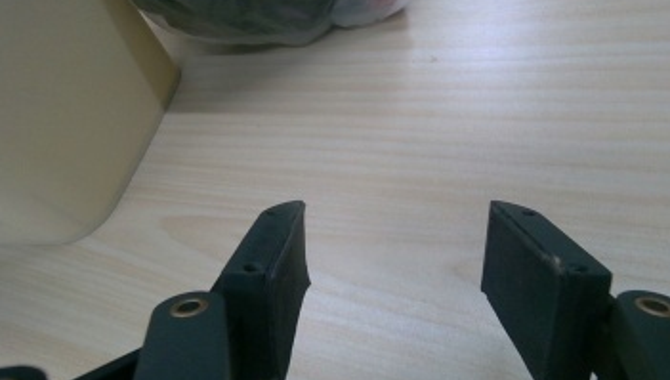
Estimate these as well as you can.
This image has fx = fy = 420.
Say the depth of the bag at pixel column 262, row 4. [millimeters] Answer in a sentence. The distance from the camera to the bag at pixel column 262, row 4 is 222 mm.
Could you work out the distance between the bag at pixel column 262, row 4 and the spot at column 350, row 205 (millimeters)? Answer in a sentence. Taking depth into account, the bag at pixel column 262, row 4 and the spot at column 350, row 205 are 118 mm apart.
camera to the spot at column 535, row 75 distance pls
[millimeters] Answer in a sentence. The z-distance from the camera to the spot at column 535, row 75 is 196 mm.
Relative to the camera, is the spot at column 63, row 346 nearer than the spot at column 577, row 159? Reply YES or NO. NO
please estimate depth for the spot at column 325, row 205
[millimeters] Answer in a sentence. In camera coordinates, the spot at column 325, row 205 has a depth of 190 mm.
